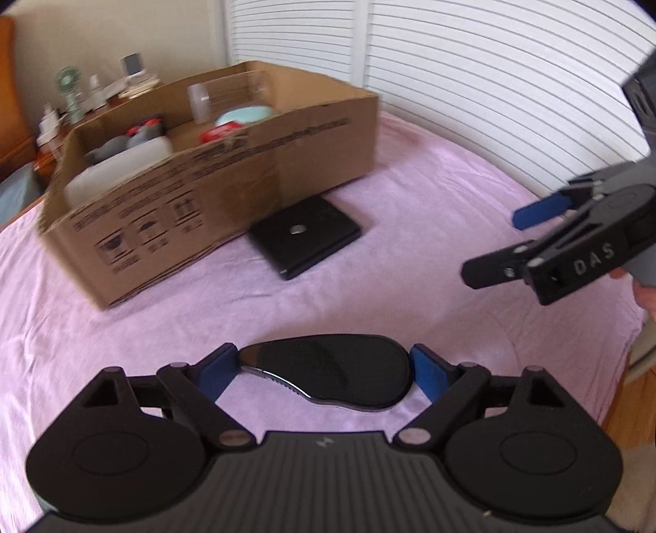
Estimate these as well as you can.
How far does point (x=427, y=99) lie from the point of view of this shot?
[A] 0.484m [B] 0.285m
A

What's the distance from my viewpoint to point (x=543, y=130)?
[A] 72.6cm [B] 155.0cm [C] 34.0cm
C

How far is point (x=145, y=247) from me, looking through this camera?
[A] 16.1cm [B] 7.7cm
A

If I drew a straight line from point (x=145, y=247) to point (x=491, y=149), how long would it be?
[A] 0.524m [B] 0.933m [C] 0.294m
A

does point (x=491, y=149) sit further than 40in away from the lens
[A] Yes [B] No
B

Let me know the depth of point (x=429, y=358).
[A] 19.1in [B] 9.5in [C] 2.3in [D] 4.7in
D

